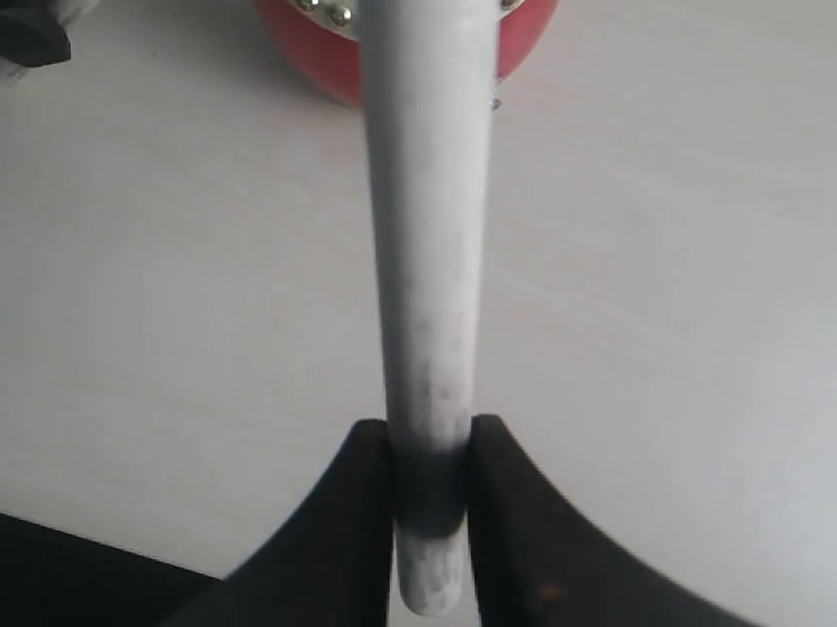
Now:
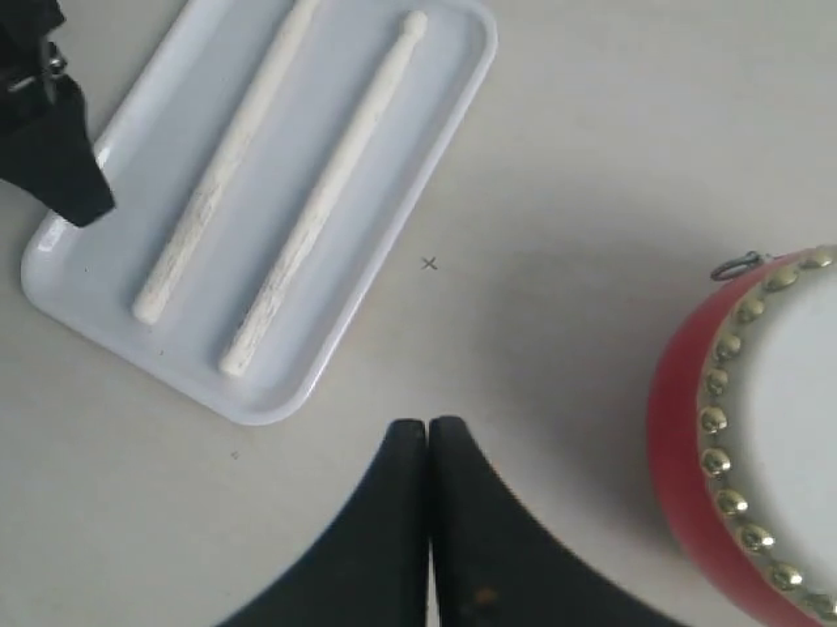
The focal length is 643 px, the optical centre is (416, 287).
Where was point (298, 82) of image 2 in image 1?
out of view
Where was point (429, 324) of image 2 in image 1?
out of view
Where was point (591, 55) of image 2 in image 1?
out of view
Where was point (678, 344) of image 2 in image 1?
out of view
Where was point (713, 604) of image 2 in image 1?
[350, 141]
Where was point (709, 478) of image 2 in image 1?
out of view
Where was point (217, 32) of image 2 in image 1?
out of view
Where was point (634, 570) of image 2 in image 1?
[287, 127]
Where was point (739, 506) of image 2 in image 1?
out of view
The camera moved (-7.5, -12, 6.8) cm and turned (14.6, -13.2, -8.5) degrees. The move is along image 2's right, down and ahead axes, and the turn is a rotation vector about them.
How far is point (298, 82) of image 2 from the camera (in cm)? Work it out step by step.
Same point in image 1: out of view, so can't triangulate
Depth ~ 38.0 cm
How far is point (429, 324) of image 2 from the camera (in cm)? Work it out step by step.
Same point in image 1: out of view, so can't triangulate
Depth ~ 32.7 cm
